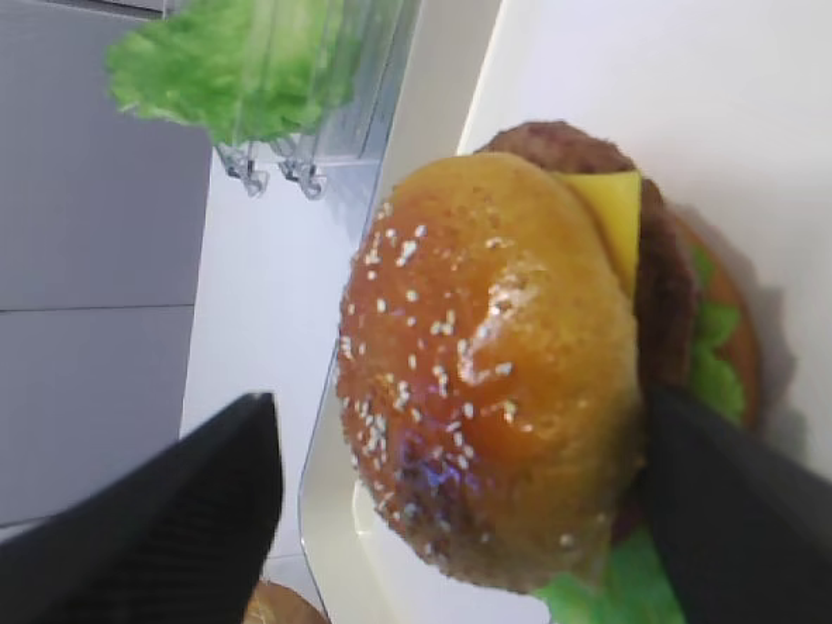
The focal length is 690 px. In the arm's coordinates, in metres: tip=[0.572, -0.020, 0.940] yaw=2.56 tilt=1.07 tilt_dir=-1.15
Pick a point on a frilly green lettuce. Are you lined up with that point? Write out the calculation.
Frilly green lettuce: pixel (627, 607)
Spot straight below the gripper: (457, 465)
Error right in the image ≈ -0.018 m, ignoring height (the point only appears right of the landing spot because of the viewpoint)
Error up in the image ≈ -0.038 m
Image right, in the arm's axes = (cos(yaw), sin(yaw)) = (cos(2.56), sin(2.56)) = (-0.836, 0.549)
Image up, in the arm's axes = (-sin(yaw), cos(yaw)) = (-0.549, -0.836)
Move = error right · image right + error up · image up = -0.018 · (-0.836, 0.549) + (-0.038) · (-0.549, -0.836) = (0.036, 0.022) m
Target = tip + move = (0.572, -0.020) + (0.036, 0.022) = (0.608, 0.002) m
Length of the move = √(0.036² + 0.022²) = 0.042 m
Lined up (within 0.02 m)? 0.042 ≥ 0.02, so no
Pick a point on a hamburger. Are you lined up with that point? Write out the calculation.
Hamburger: pixel (493, 366)
Spot straight below the gripper: (457, 465)
Error right in the image ≈ 0.013 m
Error up in the image ≈ 0.017 m
Image right, in the arm's axes = (cos(yaw), sin(yaw)) = (cos(2.56), sin(2.56)) = (-0.836, 0.549)
Image up, in the arm's axes = (-sin(yaw), cos(yaw)) = (-0.549, -0.836)
Move = error right · image right + error up · image up = 0.013 · (-0.836, 0.549) + 0.017 · (-0.549, -0.836) = (-0.020, -0.007) m
Target = tip + move = (0.572, -0.020) + (-0.020, -0.007) = (0.552, -0.027) m
Length of the move = √((-0.020)² + (-0.007)²) = 0.021 m
Lined up (within 0.02 m)? 0.021 ≥ 0.02, so no
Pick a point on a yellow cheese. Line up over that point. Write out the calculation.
Yellow cheese: pixel (615, 217)
Spot straight below the gripper: (457, 465)
Error right in the image ≈ 0.016 m
Error up in the image ≈ 0.044 m
Image right, in the arm's axes = (cos(yaw), sin(yaw)) = (cos(2.56), sin(2.56)) = (-0.836, 0.549)
Image up, in the arm's axes = (-sin(yaw), cos(yaw)) = (-0.549, -0.836)
Move = error right · image right + error up · image up = 0.016 · (-0.836, 0.549) + 0.044 · (-0.549, -0.836) = (-0.038, -0.028) m
Target = tip + move = (0.572, -0.020) + (-0.038, -0.028) = (0.534, -0.048) m
Length of the move = √((-0.038)² + (-0.028)²) = 0.047 m
Lined up before moving (within 0.02 m)? 0.047 ≥ 0.02, so no
